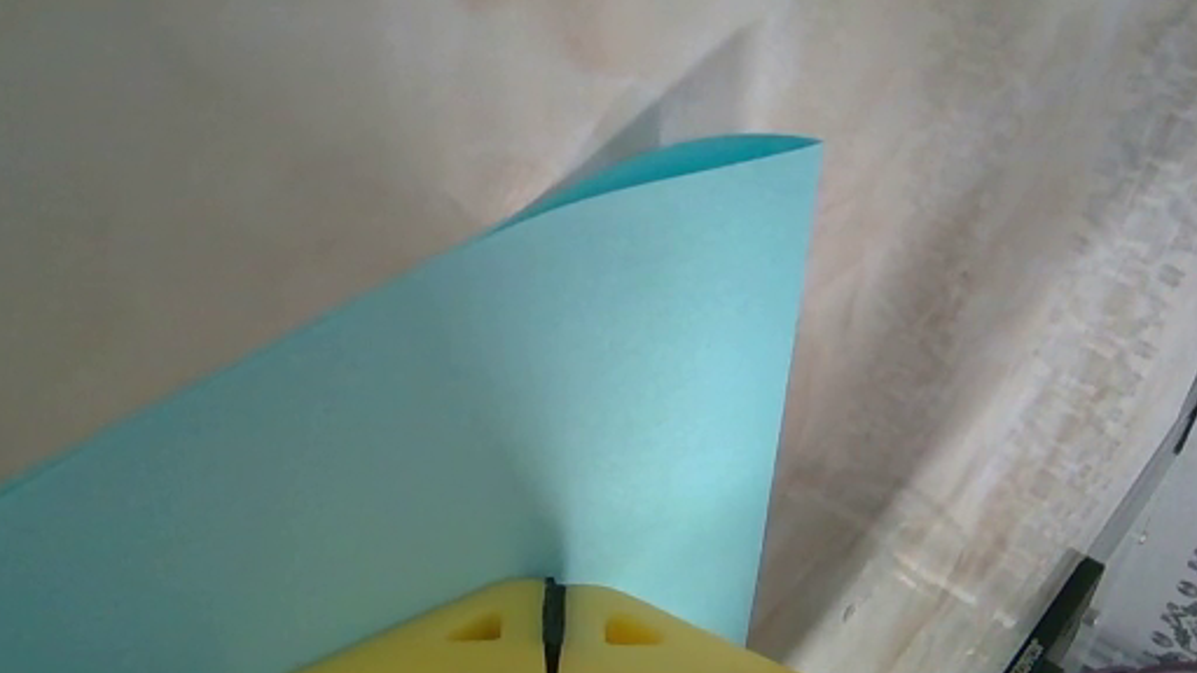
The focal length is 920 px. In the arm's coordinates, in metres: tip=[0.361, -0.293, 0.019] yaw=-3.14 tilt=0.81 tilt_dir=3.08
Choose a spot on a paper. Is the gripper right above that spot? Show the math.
Paper: pixel (398, 477)
Spot straight below the gripper: (533, 619)
Offset right in the image ≈ -0.016 m
Offset up in the image ≈ 0.029 m
Image right, in the arm's axes = (cos(yaw), sin(yaw)) = (cos(-3.14), sin(-3.14)) = (-1.000, -0.002)
Image up, in the arm's axes = (-sin(yaw), cos(yaw)) = (0.002, -1.000)
Move = offset right × image right + offset up × image up = -0.016 × (-1.000, -0.002) + 0.029 × (0.002, -1.000) = (0.016, -0.029) m
Target = tip + move = (0.361, -0.293) + (0.016, -0.029) = (0.377, -0.322) m
Length of the move = √(0.016² + (-0.029)²) = 0.033 m
Lined up (within 0.02 m)? 0.033 ≥ 0.02, so no
